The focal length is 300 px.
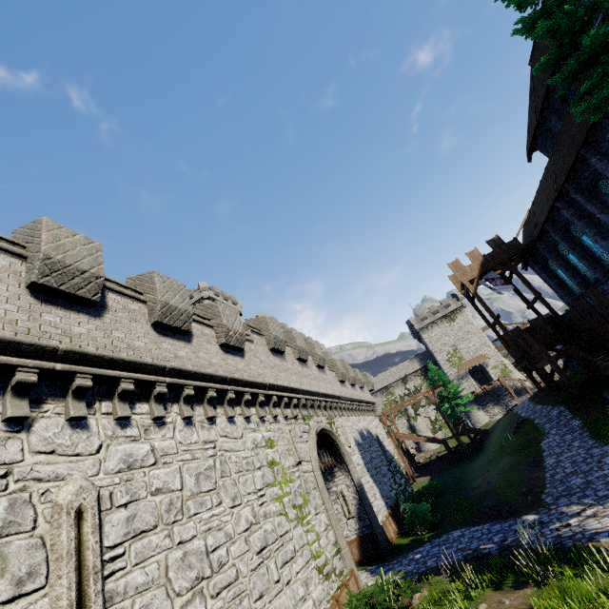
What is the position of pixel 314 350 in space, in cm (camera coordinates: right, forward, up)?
(67, 2055, -311)

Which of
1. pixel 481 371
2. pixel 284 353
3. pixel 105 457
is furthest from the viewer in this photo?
pixel 481 371

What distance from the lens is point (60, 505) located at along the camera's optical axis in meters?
5.16

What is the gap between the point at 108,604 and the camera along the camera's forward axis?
5.09 m

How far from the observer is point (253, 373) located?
12.5 metres

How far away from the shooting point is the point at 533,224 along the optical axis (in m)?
27.3

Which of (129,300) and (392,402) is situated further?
(392,402)

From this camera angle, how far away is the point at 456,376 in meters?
56.4

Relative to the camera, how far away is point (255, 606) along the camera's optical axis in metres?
7.45

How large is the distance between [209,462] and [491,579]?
9185 millimetres

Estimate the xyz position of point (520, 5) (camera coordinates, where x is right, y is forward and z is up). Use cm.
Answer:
(888, 1248, 1227)

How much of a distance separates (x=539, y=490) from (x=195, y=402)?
15503mm

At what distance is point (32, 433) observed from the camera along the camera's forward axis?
545 cm

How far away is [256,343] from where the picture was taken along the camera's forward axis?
14.2 m

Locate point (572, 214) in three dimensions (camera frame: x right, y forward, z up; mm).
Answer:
(18597, 21141, 6243)

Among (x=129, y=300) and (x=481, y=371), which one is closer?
(x=129, y=300)

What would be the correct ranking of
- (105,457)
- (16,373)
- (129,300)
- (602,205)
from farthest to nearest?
(602,205) → (129,300) → (105,457) → (16,373)

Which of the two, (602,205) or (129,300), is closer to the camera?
(129,300)

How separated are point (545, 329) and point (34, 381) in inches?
1229

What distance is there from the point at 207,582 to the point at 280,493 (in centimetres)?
415

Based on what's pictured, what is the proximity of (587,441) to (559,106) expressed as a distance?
21957 mm

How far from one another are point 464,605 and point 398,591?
1.81 metres

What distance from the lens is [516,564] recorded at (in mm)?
9289
